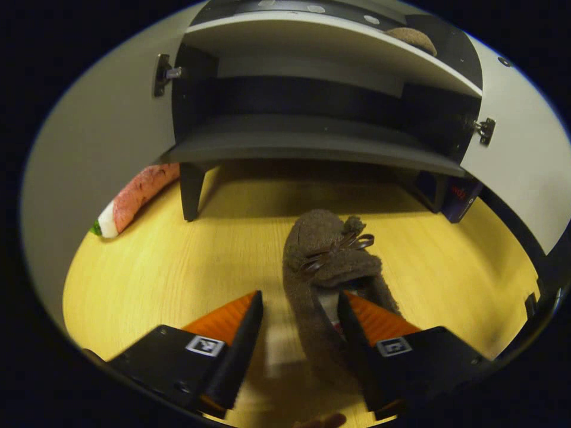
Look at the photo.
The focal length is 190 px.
Checking the surface at (253,85) against the surface at (406,332), the one with less depth is the surface at (406,332).
Between the surface at (173,189) and the surface at (441,261), the more distant from the lens is the surface at (173,189).
Measured from the camera, the farther of the surface at (266,235) and the surface at (405,100) is the surface at (405,100).
The distance from the camera to the surface at (369,173) is 401 millimeters.
Taking depth into account, the surface at (253,85) and the surface at (441,261) are 532 millimeters apart.
